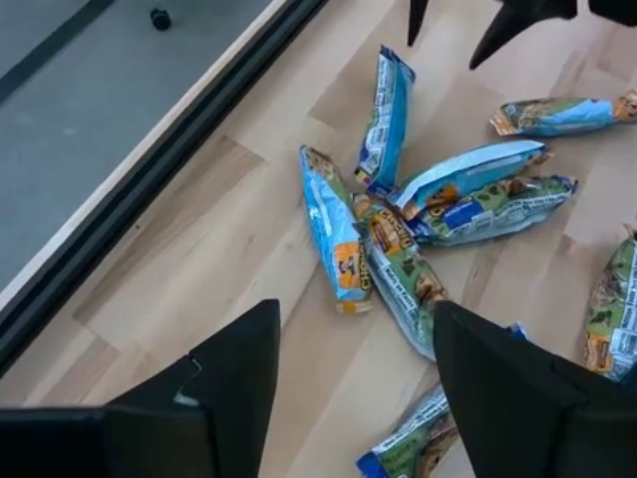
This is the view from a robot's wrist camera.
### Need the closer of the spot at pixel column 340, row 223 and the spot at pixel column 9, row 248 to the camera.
the spot at pixel column 340, row 223

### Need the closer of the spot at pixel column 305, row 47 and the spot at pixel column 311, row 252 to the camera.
the spot at pixel column 311, row 252

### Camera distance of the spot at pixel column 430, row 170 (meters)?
0.306 m

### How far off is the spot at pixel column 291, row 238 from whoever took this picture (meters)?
0.313 m

